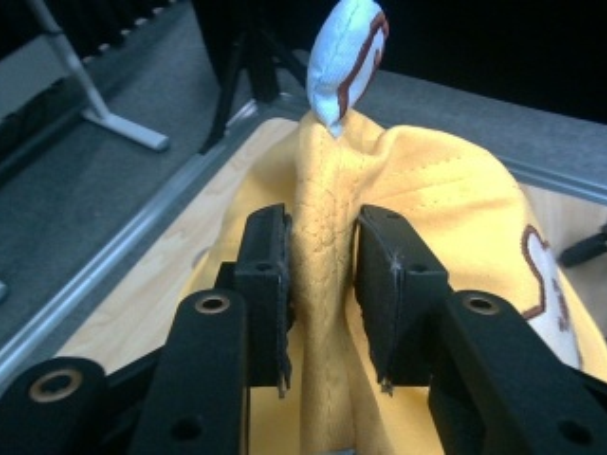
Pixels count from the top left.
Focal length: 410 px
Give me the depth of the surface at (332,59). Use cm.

approx. 11.0 cm

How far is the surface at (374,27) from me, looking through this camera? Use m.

approx. 0.112 m

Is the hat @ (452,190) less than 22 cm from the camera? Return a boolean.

true

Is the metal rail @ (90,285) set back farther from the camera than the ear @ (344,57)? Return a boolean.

true

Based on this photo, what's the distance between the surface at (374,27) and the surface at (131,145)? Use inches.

approx. 65.2 in

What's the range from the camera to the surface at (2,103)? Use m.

approx. 1.409 m

